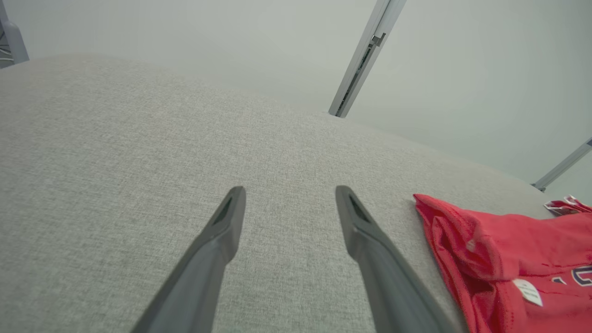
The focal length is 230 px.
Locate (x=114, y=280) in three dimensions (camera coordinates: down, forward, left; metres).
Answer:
(0.060, 0.126, 0.104)

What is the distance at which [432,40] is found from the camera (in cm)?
62.9

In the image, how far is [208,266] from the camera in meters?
0.068

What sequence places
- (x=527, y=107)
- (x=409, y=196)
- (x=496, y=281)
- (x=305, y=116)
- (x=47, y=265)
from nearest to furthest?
(x=47, y=265), (x=496, y=281), (x=409, y=196), (x=305, y=116), (x=527, y=107)

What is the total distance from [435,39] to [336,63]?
28.7 centimetres

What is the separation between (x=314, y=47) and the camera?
64.5 cm

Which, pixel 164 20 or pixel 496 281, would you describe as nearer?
pixel 496 281

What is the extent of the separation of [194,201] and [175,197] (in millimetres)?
14

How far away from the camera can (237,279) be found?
14.6 cm

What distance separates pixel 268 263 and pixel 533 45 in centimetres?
97.4

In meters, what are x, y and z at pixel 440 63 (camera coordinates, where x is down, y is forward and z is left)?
(-0.343, 0.667, -0.436)

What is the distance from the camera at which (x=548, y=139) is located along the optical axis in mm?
833

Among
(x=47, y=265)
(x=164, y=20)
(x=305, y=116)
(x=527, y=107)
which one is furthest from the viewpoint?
(x=527, y=107)

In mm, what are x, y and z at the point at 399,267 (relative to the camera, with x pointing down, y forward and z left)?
(26, 65, -30)

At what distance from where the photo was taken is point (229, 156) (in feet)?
0.753

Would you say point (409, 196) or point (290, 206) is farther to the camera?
point (409, 196)

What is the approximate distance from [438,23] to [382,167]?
0.574 metres

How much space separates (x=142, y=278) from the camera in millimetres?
131

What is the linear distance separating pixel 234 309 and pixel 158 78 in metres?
0.336

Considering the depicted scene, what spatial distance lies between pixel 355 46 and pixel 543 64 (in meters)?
0.603

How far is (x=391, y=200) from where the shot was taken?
254mm

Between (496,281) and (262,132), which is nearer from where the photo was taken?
(496,281)

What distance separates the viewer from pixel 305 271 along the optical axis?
164 millimetres
